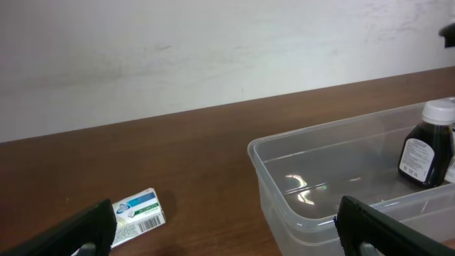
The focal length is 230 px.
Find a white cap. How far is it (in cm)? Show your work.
Location: (438, 114)
Edges: (438, 99), (438, 124)
Size in the image = 124 - 99 = 25 px
Physical size ≈ 3.1 cm
Distance from the camera = focal length · physical size / size in the image = 230 · 3.1 / 25 = 28.5 cm
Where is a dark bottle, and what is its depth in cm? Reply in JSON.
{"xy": [427, 151], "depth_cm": 28.6}
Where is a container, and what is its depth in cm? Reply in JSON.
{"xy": [330, 160], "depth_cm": 31.7}
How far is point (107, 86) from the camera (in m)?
0.554
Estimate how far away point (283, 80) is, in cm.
62.9
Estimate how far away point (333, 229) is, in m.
0.189
